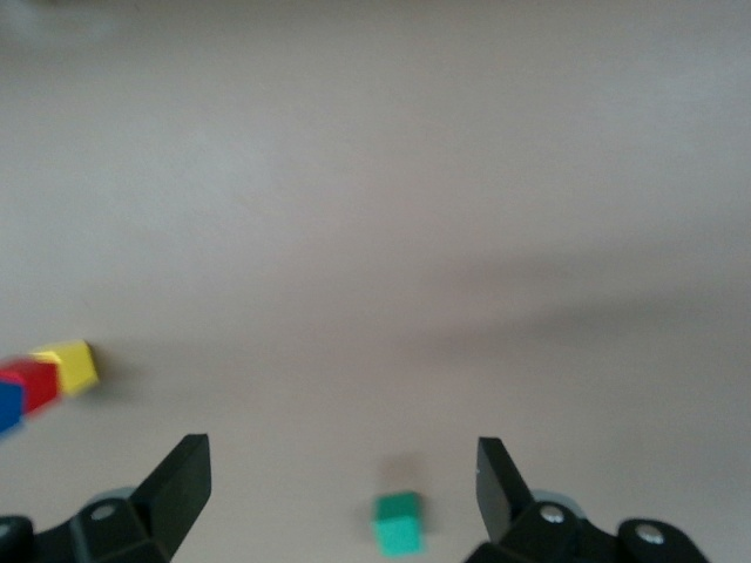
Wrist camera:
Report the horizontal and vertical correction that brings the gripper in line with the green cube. right 3.6cm, down 25.5cm
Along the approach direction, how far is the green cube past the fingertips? about 33.0cm
